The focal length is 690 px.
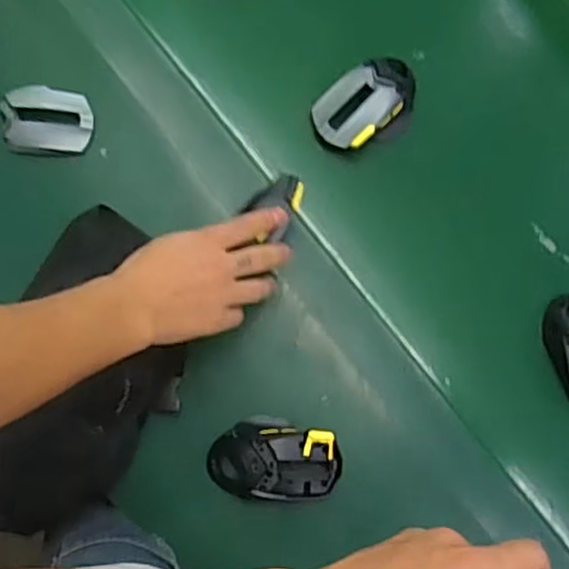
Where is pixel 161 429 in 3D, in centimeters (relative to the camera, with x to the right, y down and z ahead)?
(-11.1, 13.3, 61.5)

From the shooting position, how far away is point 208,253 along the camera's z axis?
0.550 meters

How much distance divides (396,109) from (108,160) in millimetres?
276

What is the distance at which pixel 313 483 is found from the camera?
59.8cm

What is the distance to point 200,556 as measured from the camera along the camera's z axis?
0.588 meters

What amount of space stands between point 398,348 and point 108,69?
0.376 metres

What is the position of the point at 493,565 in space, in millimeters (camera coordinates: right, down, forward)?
(98, 132, 308)

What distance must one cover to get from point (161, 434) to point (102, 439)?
0.068 m

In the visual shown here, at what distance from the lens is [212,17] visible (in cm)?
77.1

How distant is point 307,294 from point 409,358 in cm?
11.5

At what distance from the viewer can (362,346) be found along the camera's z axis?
651 millimetres

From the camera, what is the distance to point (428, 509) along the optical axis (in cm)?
63.1

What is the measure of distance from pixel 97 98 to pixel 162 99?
0.198ft

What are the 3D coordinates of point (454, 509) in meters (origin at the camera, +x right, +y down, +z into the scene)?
(0.162, 0.216, 0.635)

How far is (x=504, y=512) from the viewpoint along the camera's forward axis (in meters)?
0.636

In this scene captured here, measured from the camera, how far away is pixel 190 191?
68.5cm

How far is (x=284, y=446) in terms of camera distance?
0.596 m
